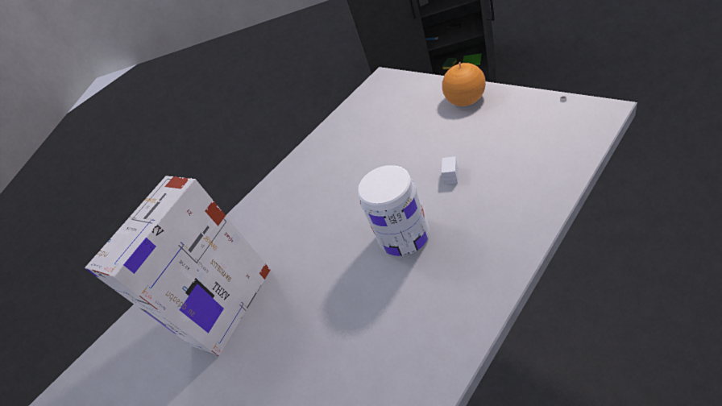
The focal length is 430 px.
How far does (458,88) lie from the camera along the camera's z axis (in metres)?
0.764

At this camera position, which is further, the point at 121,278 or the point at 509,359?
the point at 509,359

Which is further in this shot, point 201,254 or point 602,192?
point 602,192

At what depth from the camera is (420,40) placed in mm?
2366

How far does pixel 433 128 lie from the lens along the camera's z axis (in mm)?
797

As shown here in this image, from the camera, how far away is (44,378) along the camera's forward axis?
6.398 ft

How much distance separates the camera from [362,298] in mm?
598

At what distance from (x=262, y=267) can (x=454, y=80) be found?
46.4cm

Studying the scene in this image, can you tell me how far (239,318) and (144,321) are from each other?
0.186m

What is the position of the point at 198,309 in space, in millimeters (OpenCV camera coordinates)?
(-215, 142, 568)

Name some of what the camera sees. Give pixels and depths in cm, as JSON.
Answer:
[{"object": "box", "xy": [183, 264], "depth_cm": 53.9}, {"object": "block", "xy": [450, 170], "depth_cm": 67.1}, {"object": "jar", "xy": [393, 210], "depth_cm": 55.3}]

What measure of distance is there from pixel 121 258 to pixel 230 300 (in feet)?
0.585

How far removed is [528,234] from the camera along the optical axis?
0.582 m

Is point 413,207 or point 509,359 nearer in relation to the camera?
point 413,207

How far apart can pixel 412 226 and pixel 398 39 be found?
201.8cm

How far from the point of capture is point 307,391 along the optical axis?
0.532 meters

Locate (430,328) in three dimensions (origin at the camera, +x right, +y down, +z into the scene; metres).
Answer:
(0.087, 0.157, 0.537)

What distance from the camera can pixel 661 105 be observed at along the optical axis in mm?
1878
